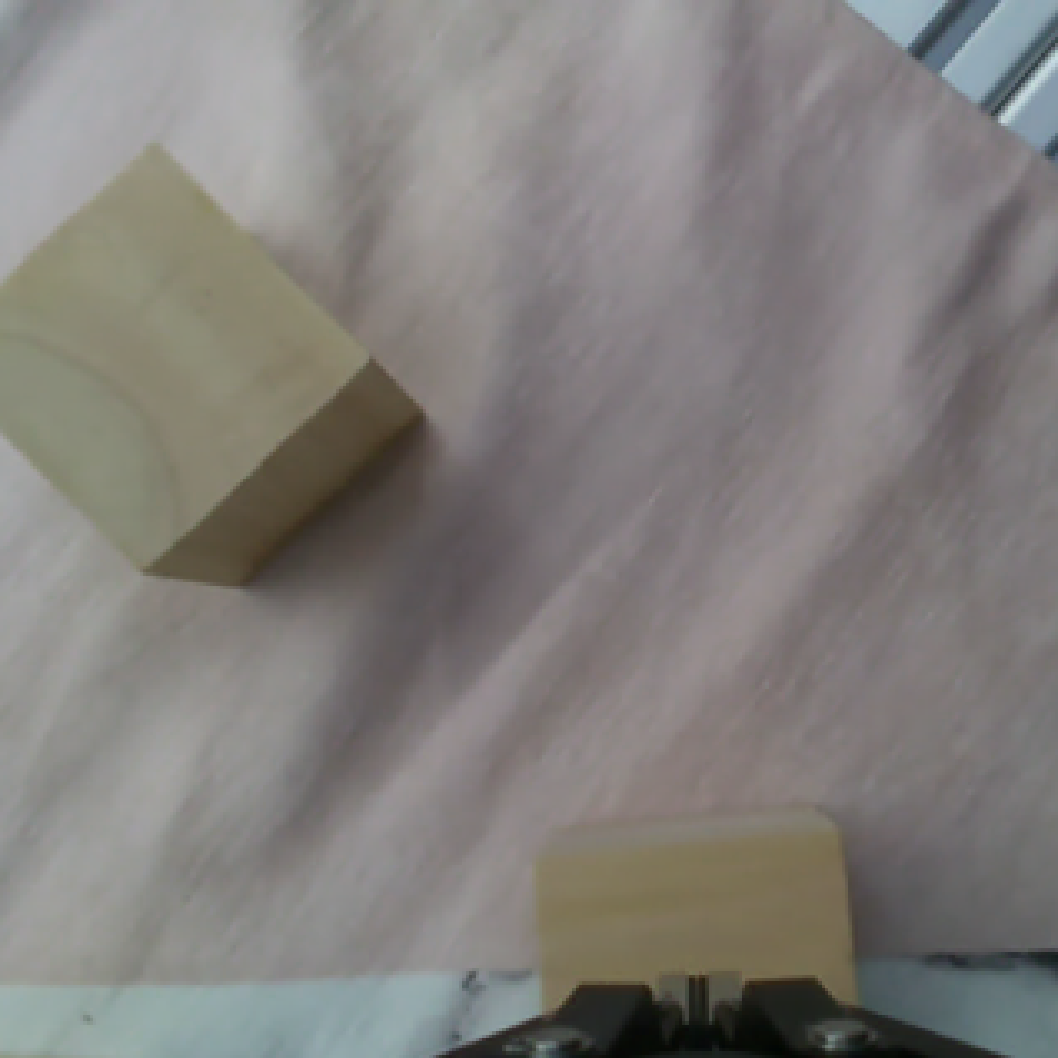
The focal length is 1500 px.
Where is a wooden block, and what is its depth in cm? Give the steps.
Position in the image: (151, 360)
Edge pixels: (39, 247), (305, 513)
Size in pixels = √((305 − 39)² + (513 − 247)²) = 376 px
True size ≈ 7.3 cm
Depth = focal length × true size ÷ size in pixels = 1500 × 7.3 ÷ 376 = 29.1 cm
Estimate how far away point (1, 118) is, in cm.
34.6
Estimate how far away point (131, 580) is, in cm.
34.3
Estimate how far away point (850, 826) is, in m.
0.348
